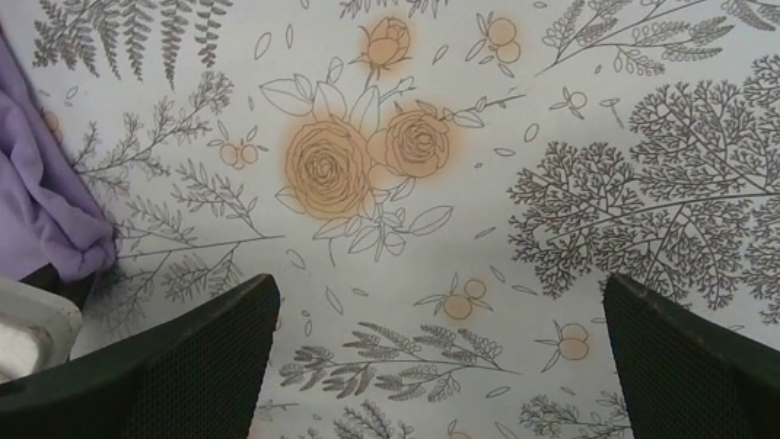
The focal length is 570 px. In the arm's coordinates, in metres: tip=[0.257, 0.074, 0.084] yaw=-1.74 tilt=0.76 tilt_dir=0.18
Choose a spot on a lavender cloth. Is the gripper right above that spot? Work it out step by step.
Lavender cloth: pixel (41, 218)
Going straight down, the gripper lands at: (503, 232)
Error right in the picture ≈ -0.205 m
Error up in the picture ≈ -0.001 m
Picture right, in the arm's axes = (cos(yaw), sin(yaw)) = (cos(-1.74), sin(-1.74)) = (-0.168, -0.986)
Picture up, in the arm's axes = (-sin(yaw), cos(yaw)) = (0.986, -0.168)
Move = error right × picture right + error up × picture up = -0.205 × (-0.168, -0.986) + (-0.001) × (0.986, -0.168) = (0.033, 0.202) m
Target = tip + move = (0.257, 0.074) + (0.033, 0.202) = (0.290, 0.276) m
Length of the move = √(0.033² + 0.202²) = 0.205 m
Lined up (within 0.02 m)? 0.205 ≥ 0.02, so no
